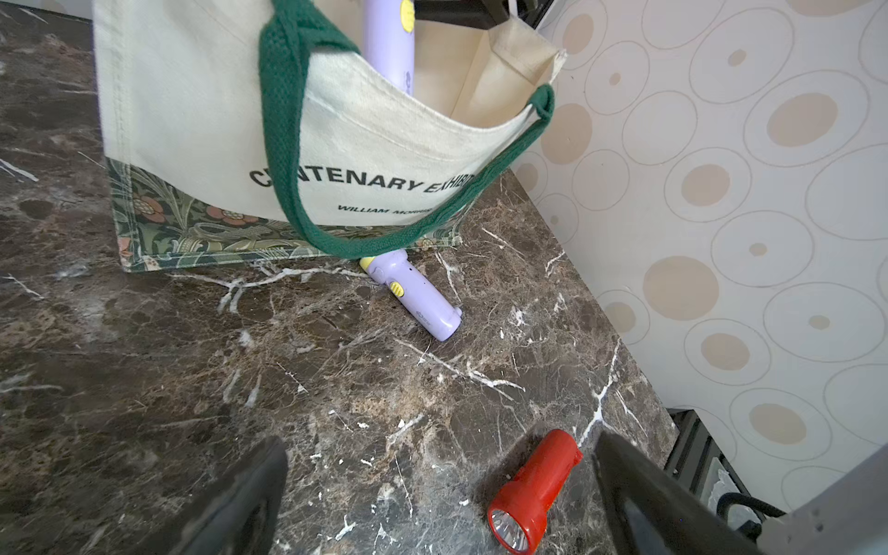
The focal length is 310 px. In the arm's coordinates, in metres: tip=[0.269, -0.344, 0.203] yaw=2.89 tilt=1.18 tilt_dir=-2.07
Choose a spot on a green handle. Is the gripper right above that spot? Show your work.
Green handle: at (297, 31)
Going straight down, the gripper lands at: (307, 494)
Offset right in the image ~ -0.077 m
Offset up in the image ~ 0.116 m
Image right, in the arm's axes = (cos(yaw), sin(yaw)) = (cos(2.89), sin(2.89)) = (-0.969, 0.249)
Image up, in the arm's axes = (-sin(yaw), cos(yaw)) = (-0.249, -0.969)
Move = offset right * image right + offset up * image up = -0.077 * (-0.969, 0.249) + 0.116 * (-0.249, -0.969) = (0.046, -0.132) m
Target = tip + move = (0.269, -0.344) + (0.046, -0.132) = (0.315, -0.476) m
Distance to move = sqrt(0.046**2 + (-0.132)**2) = 0.140 m
Lined up (within 0.02 m)? 0.140 >= 0.02, so no
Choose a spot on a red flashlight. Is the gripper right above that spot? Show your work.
Red flashlight: at (525, 498)
Going straight down, the gripper lands at: (307, 494)
Offset right in the image ~ 0.173 m
Offset up in the image ~ 0.000 m
Image right, in the arm's axes = (cos(yaw), sin(yaw)) = (cos(2.89), sin(2.89)) = (-0.969, 0.249)
Image up, in the arm's axes = (-sin(yaw), cos(yaw)) = (-0.249, -0.969)
Move = offset right * image right + offset up * image up = 0.173 * (-0.969, 0.249) + 0.000 * (-0.249, -0.969) = (-0.168, 0.043) m
Target = tip + move = (0.269, -0.344) + (-0.168, 0.043) = (0.101, -0.301) m
Distance to move = sqrt((-0.168)**2 + 0.043**2) = 0.173 m
Lined up (within 0.02 m)? 0.173 >= 0.02, so no
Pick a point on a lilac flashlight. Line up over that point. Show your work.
Lilac flashlight: at (390, 268)
Going straight down, the gripper lands at: (307, 494)
Offset right in the image ~ 0.030 m
Offset up in the image ~ 0.180 m
Image right, in the arm's axes = (cos(yaw), sin(yaw)) = (cos(2.89), sin(2.89)) = (-0.969, 0.249)
Image up, in the arm's axes = (-sin(yaw), cos(yaw)) = (-0.249, -0.969)
Move = offset right * image right + offset up * image up = 0.030 * (-0.969, 0.249) + 0.180 * (-0.249, -0.969) = (-0.074, -0.167) m
Target = tip + move = (0.269, -0.344) + (-0.074, -0.167) = (0.195, -0.511) m
Distance to move = sqrt((-0.074)**2 + (-0.167)**2) = 0.183 m
Already lined up (within 0.02 m)? 0.183 >= 0.02, so no
